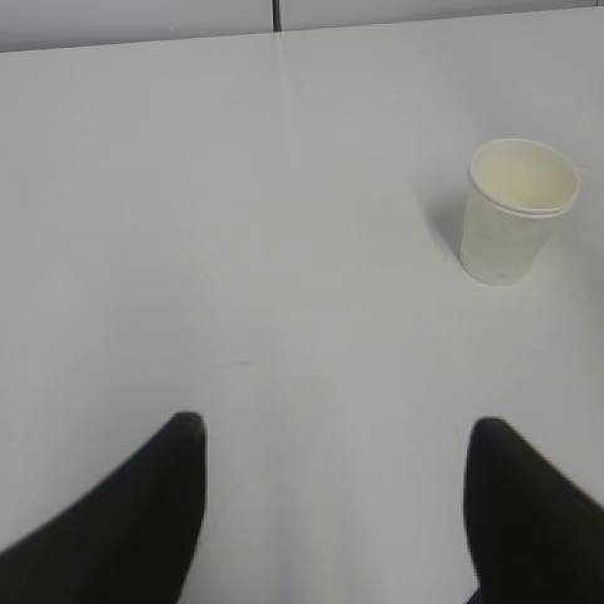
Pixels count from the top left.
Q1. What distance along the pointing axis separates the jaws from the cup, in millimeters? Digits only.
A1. 303

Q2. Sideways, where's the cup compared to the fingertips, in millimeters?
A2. right 120

